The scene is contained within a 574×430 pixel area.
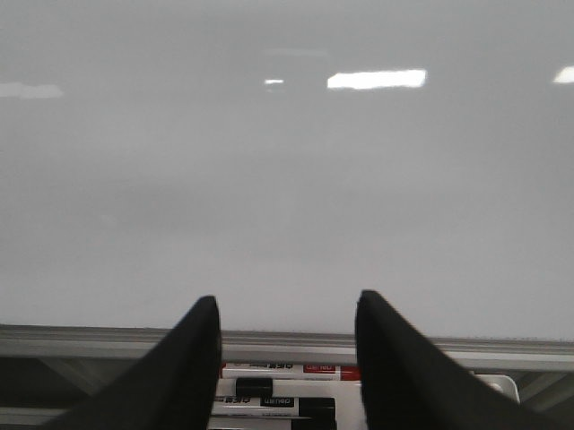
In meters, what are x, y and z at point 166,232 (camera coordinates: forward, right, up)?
(0.241, -0.068, -0.015)

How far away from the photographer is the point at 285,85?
208 mm

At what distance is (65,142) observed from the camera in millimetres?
225

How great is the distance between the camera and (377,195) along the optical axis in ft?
0.746

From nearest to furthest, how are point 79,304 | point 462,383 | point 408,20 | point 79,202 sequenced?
point 462,383, point 408,20, point 79,202, point 79,304

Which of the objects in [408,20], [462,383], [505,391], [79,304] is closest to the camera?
[462,383]

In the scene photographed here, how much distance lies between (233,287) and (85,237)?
3.39 inches

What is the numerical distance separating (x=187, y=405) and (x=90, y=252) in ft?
0.626

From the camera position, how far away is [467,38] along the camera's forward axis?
0.645 feet

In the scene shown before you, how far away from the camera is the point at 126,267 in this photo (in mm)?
250

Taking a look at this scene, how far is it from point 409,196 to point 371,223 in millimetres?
24

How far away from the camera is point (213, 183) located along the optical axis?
229 millimetres

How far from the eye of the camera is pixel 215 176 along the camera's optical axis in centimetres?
22.7

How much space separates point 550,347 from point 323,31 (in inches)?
8.47

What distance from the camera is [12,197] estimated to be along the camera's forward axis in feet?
0.780

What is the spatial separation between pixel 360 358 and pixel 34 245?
21.2cm

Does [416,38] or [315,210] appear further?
[315,210]

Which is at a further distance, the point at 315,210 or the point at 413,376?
the point at 315,210

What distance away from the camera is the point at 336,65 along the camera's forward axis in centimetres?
20.4

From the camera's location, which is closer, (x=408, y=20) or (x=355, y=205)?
(x=408, y=20)

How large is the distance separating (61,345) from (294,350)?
140mm

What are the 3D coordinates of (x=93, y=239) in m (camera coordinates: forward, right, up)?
(0.244, -0.109, -0.019)

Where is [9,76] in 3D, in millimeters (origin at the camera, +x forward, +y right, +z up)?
(214, -136, 62)
